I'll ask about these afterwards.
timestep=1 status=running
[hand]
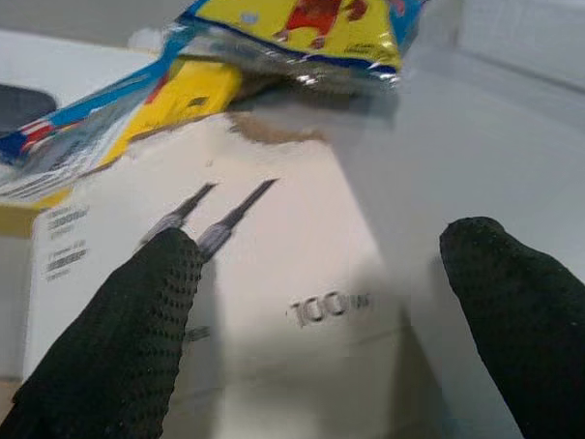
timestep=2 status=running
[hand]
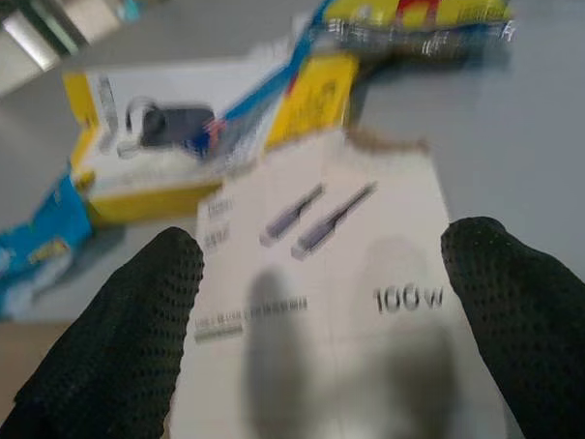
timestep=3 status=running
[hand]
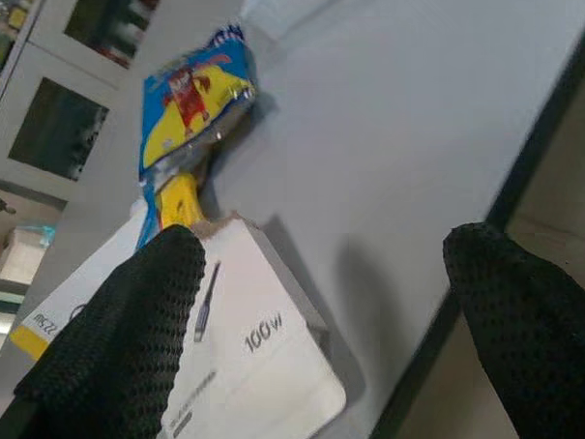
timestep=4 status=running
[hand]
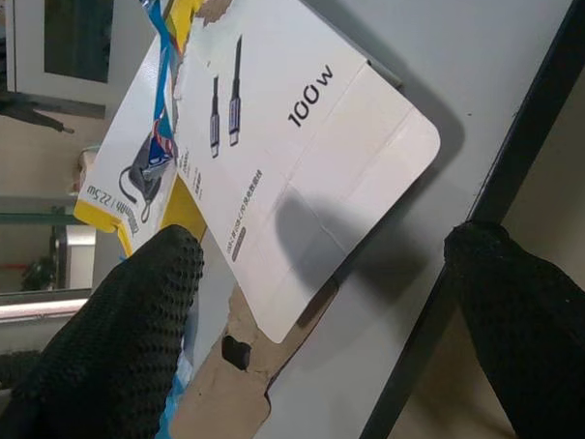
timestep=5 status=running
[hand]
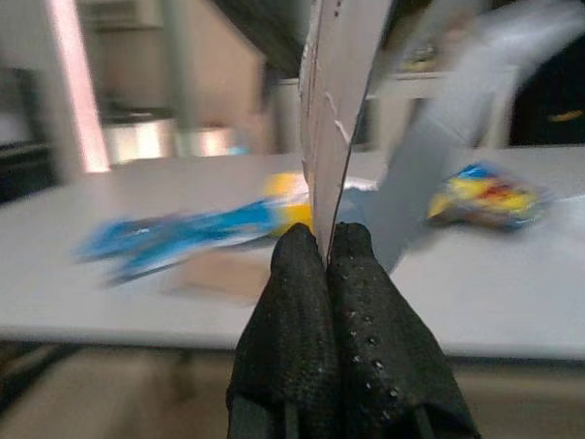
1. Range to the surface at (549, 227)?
Looks like 15.9 in.
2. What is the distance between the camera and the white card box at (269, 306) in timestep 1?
I'd estimate 4.1 in.
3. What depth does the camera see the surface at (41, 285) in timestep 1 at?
Looks like 4.6 in.
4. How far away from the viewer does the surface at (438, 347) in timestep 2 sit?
Close to 4.3 in.
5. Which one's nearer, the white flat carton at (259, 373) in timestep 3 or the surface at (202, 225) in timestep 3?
I'd say the white flat carton at (259, 373) in timestep 3.
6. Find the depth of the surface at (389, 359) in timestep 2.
4.5 in, roughly.
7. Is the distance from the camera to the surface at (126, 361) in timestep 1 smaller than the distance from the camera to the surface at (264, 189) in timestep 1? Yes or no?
yes
